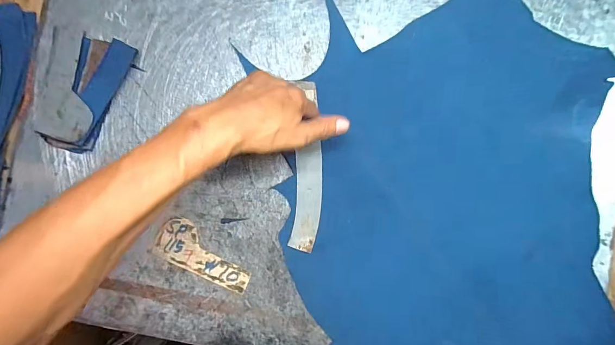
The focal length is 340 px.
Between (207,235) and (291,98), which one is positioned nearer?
(291,98)

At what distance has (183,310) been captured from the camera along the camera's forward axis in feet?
1.396

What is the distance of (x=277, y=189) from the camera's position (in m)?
0.427

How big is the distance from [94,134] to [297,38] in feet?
0.918

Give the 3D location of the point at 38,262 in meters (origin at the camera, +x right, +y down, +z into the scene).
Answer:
(-0.166, 0.056, 0.207)

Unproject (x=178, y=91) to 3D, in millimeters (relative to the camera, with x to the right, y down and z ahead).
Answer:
(-164, -102, 427)

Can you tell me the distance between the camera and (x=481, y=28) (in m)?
0.432

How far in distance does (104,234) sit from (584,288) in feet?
1.690

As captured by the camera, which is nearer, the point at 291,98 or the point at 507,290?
the point at 291,98

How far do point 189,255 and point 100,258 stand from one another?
0.637 feet

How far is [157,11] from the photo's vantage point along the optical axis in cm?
42.6

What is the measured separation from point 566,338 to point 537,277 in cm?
7.8

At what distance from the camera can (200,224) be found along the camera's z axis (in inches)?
16.83

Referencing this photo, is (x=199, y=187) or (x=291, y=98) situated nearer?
(x=291, y=98)

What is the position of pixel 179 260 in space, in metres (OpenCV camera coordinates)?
(-0.163, 0.111, 0.426)

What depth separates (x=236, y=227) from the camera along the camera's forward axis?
426 mm

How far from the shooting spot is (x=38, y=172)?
427 millimetres

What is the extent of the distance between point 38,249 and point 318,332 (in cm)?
32.0

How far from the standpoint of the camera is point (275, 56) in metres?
0.428

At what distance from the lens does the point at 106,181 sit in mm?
240

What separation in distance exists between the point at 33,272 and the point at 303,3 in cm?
38.9
